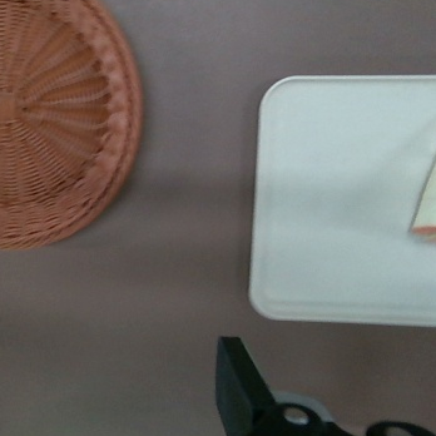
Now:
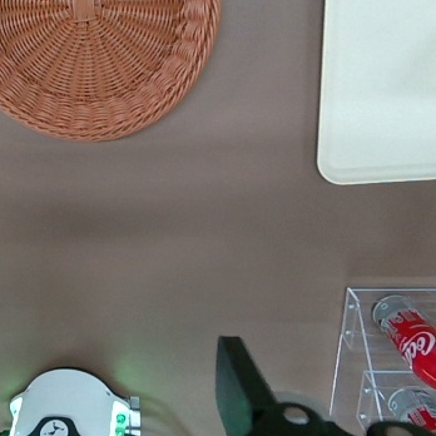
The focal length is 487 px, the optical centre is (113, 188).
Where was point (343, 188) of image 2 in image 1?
[279, 323]
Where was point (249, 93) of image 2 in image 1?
[179, 211]
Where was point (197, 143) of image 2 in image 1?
[121, 258]
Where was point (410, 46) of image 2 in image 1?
[352, 179]
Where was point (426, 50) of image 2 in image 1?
[370, 184]
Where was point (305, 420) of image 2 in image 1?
on the gripper
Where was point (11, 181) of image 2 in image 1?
out of view
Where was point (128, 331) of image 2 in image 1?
out of view
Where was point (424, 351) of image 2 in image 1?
out of view
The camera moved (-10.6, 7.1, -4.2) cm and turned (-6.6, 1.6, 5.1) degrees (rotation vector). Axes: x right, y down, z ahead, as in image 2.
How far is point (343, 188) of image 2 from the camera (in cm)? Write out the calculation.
In image 1: (279, 323)
Lens distortion: small
Corrected for the turn = (279, 323) rotated by (6.6, -1.6, -5.1) degrees = (269, 249)
Disparity in x = 269 - 343 = -74 px
Pixels from centre = 269 - 113 = 156 px
Depth = (focal length * move right - pixels from centre * move ahead) / disparity = (487 * (-10.6) - 156 * (-4.2)) / (-74) = (-5162.2 - (-655.2)) / (-74) = -4507 / (-74) = 60.9 cm
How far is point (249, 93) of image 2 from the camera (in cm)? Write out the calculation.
In image 1: (179, 211)
Lens distortion: small
Corrected for the turn = (179, 211) rotated by (6.6, -1.6, -5.1) degrees = (165, 150)
Disparity in x = 165 - 249 = -84 px
Pixels from centre = 165 - 113 = 52 px
Depth = (focal length * move right - pixels from centre * move ahead) / disparity = (487 * (-10.6) - 52 * (-4.2)) / (-84) = (-5162.2 - (-218.4)) / (-84) = -4943.8 / (-84) = 58.9 cm
